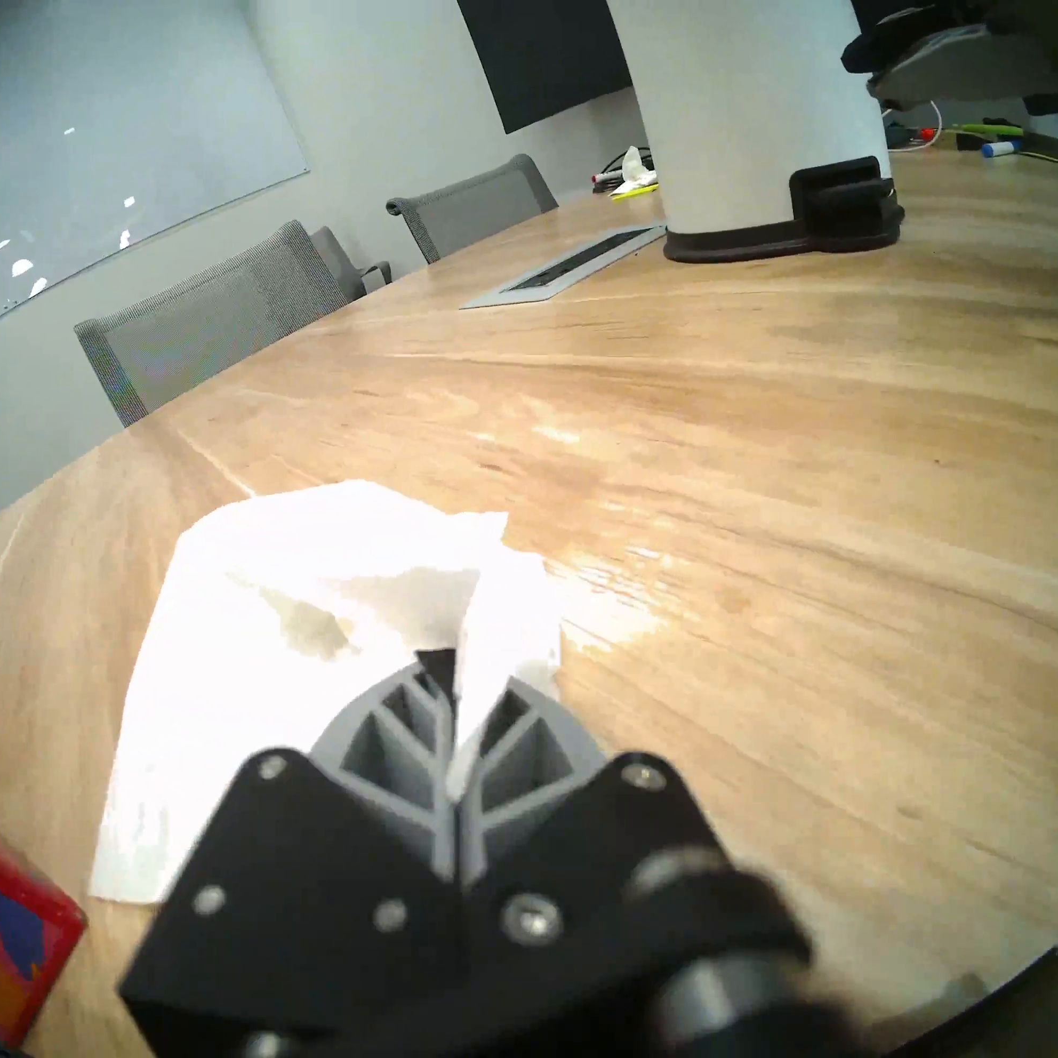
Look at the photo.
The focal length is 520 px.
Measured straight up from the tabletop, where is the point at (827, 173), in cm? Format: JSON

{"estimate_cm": 4.6}

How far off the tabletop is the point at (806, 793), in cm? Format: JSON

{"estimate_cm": 0.0}

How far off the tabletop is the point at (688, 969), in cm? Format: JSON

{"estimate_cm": 3.2}

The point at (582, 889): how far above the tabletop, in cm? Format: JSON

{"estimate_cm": 3.0}

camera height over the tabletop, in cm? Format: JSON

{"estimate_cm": 9.5}

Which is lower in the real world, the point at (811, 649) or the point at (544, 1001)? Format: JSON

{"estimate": "point at (811, 649)"}

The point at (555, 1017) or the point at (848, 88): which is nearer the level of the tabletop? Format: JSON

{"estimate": "point at (555, 1017)"}

